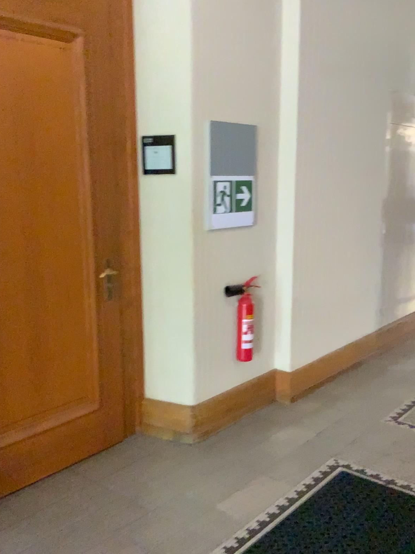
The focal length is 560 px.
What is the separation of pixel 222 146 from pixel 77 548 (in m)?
2.20

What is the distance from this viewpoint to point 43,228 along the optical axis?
2.74 meters

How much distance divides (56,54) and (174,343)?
1.62 metres

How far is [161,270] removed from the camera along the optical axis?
314 centimetres

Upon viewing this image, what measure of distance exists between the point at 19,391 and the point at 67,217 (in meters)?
0.89

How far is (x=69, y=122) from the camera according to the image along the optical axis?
2.80 meters

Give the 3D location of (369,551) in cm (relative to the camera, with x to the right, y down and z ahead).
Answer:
(66, 112, 228)

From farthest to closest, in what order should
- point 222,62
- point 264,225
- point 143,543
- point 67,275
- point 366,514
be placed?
1. point 264,225
2. point 222,62
3. point 67,275
4. point 366,514
5. point 143,543

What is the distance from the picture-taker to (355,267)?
456cm

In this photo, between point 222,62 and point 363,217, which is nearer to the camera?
point 222,62

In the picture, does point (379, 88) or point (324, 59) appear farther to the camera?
point (379, 88)

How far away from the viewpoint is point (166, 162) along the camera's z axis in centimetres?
302

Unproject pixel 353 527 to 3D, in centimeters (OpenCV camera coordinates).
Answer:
(63, 109, 243)

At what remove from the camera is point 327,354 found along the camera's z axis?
4305 mm

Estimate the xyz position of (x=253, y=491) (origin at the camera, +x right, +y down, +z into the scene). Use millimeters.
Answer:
(225, 1045, 2733)

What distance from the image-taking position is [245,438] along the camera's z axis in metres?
3.30

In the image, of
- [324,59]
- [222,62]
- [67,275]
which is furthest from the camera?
[324,59]

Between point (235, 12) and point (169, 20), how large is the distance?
53 centimetres

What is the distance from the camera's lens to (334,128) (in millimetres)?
4052

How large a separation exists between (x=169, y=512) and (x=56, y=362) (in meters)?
0.94

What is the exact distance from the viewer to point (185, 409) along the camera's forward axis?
325cm

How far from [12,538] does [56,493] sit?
0.35 meters

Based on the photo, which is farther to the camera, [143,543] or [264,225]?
[264,225]
